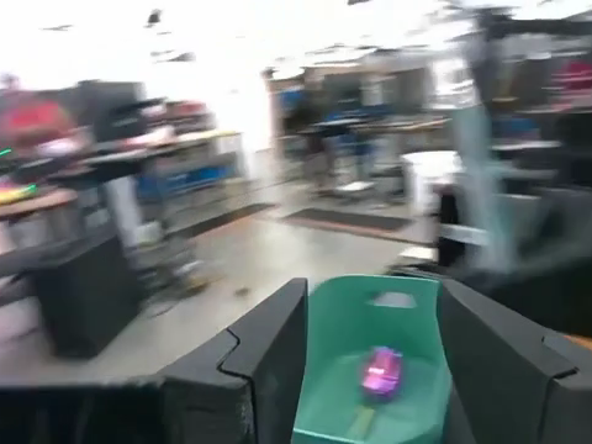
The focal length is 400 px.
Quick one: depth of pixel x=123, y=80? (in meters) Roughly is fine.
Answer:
3.13 m.
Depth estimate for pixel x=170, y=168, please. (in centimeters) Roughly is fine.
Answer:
377 cm.
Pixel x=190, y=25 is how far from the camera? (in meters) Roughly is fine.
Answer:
5.01 m.
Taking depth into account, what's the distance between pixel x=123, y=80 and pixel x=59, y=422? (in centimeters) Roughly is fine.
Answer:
350 cm.
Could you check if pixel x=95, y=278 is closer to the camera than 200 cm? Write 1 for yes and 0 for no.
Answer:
0
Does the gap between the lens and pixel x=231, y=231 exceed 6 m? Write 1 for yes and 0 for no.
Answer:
0
